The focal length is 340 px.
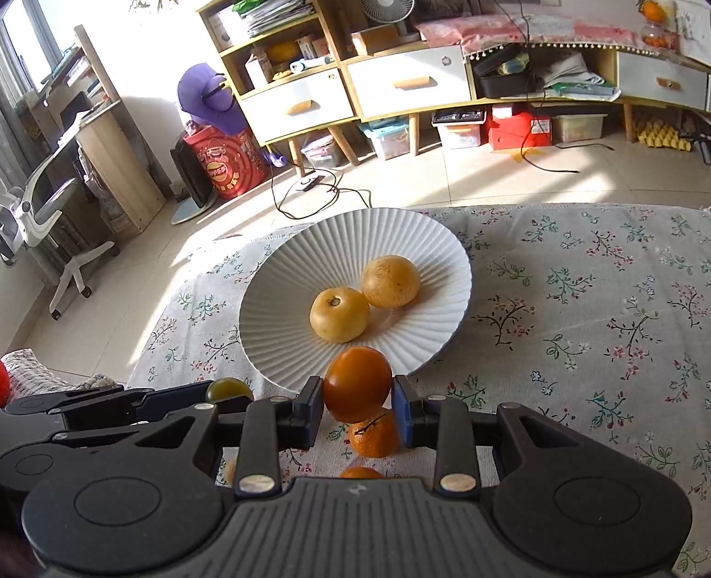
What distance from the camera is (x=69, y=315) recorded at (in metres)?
1.30

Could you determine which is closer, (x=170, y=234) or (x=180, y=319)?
(x=180, y=319)

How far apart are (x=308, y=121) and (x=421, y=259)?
0.96m

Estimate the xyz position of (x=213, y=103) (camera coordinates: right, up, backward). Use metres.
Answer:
(-0.519, 0.688, -1.049)

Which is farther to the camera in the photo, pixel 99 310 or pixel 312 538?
pixel 99 310

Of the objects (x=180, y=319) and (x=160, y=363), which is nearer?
(x=160, y=363)

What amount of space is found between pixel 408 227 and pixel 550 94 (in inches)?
36.42

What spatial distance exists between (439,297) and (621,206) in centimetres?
27.2

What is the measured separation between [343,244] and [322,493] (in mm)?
308

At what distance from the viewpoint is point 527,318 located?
253 mm

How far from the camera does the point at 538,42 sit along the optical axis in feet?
2.34

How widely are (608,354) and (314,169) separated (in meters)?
1.15

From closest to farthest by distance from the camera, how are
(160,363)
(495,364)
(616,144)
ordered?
(495,364), (160,363), (616,144)

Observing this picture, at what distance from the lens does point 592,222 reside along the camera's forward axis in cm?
30.0

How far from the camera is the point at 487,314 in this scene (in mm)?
265

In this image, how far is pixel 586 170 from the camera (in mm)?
841

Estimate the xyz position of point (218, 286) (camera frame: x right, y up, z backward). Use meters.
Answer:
(-0.170, 0.004, -0.400)

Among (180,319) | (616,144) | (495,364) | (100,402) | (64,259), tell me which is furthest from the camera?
(64,259)

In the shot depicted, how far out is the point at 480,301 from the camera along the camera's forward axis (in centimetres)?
27.9

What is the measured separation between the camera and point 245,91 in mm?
1012

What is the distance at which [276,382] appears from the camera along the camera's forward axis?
240 mm

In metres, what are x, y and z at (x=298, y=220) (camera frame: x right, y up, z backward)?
(-0.180, 0.218, -1.067)

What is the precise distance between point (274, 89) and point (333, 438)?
3.574 feet
